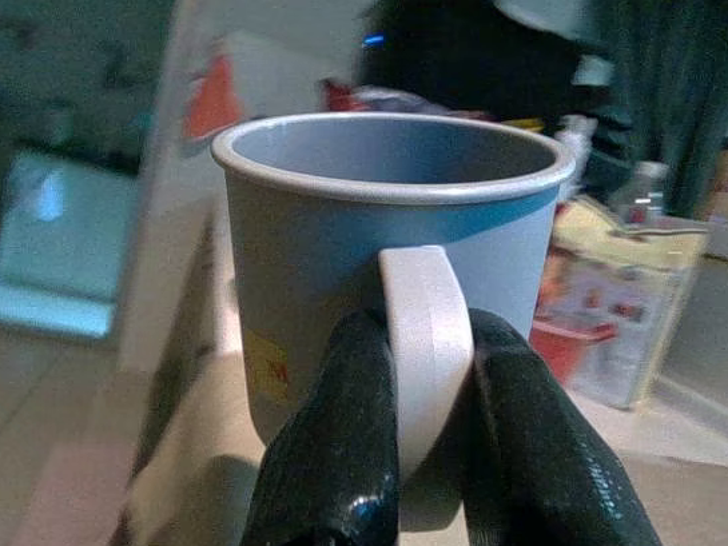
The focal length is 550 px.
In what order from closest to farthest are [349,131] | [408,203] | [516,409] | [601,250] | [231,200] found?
[516,409] < [408,203] < [231,200] < [349,131] < [601,250]

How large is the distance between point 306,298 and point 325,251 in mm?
12

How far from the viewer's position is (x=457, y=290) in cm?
8.4

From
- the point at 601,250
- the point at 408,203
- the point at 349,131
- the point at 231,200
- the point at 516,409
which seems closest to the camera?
the point at 516,409

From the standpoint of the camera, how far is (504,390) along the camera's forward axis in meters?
0.068

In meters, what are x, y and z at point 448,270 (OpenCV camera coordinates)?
(0.014, 0.000, 0.088)

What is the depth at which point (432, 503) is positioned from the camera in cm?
7.8

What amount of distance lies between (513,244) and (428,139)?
6.9 cm

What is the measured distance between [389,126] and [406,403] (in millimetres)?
112

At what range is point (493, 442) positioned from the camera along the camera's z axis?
2.50 inches

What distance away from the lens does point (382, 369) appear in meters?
0.071

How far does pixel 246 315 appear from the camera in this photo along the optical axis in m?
0.133

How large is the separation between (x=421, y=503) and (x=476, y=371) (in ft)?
0.070

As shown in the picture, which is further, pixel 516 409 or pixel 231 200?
pixel 231 200

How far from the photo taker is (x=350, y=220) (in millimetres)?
98

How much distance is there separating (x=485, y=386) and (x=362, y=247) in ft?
0.125

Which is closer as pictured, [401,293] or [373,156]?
[401,293]

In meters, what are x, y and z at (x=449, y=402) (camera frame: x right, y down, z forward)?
(0.012, 0.018, 0.074)

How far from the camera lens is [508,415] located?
0.064 metres

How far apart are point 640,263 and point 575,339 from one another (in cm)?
13.9

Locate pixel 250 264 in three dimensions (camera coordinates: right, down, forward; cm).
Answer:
(-2.5, -0.2, 12.2)

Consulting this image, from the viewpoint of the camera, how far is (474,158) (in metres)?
0.160

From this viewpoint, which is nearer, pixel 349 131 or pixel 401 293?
pixel 401 293
